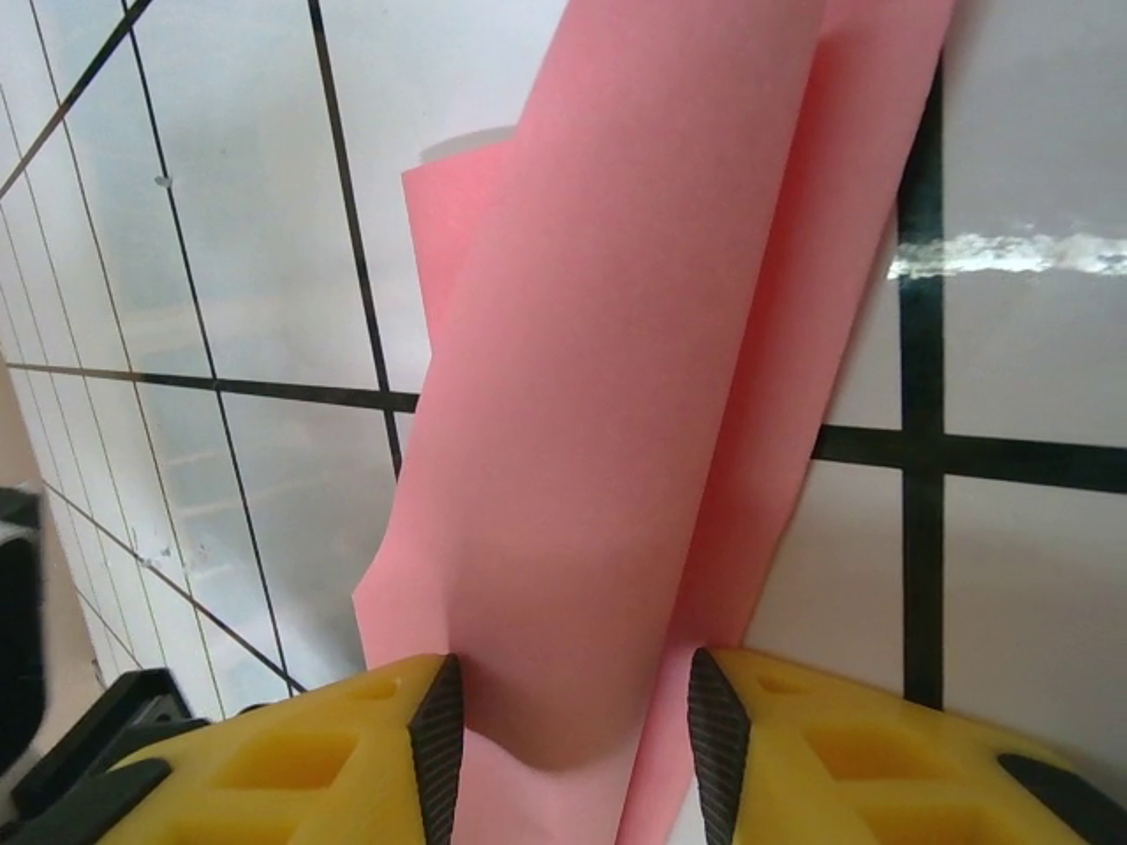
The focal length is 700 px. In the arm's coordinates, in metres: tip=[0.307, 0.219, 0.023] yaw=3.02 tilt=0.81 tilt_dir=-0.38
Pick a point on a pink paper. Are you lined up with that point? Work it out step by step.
Pink paper: at (530, 558)
Going straight down, the gripper lands at: (578, 686)
Offset right in the image ≈ -0.005 m
Offset up in the image ≈ 0.018 m
Image right, in the arm's axes = (cos(yaw), sin(yaw)) = (cos(3.02), sin(3.02)) = (-0.993, 0.121)
Image up, in the arm's axes = (-sin(yaw), cos(yaw)) = (-0.121, -0.993)
Move = offset right × image right + offset up × image up = -0.005 × (-0.993, 0.121) + 0.018 × (-0.121, -0.993) = (0.003, -0.018) m
New position = tip + move = (0.307, 0.219) + (0.003, -0.018) = (0.310, 0.201) m
Length of the move = √(0.003² + (-0.018)²) = 0.018 m
Lined up (within 0.02 m)? 0.018 < 0.02, so yes
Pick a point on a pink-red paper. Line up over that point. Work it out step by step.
Pink-red paper: at (877, 48)
Going straight down, the gripper lands at: (578, 686)
Offset right in the image ≈ 0.028 m
Offset up in the image ≈ 0.074 m
Image right, in the arm's axes = (cos(yaw), sin(yaw)) = (cos(3.02), sin(3.02)) = (-0.993, 0.121)
Image up, in the arm's axes = (-sin(yaw), cos(yaw)) = (-0.121, -0.993)
Move = offset right × image right + offset up × image up = 0.028 × (-0.993, 0.121) + 0.074 × (-0.121, -0.993) = (-0.037, -0.070) m
New position = tip + move = (0.307, 0.219) + (-0.037, -0.070) = (0.270, 0.149) m
Length of the move = √((-0.037)² + (-0.070)²) = 0.079 m
Lined up before moving (within 0.02 m)? 0.079 ≥ 0.02, so no
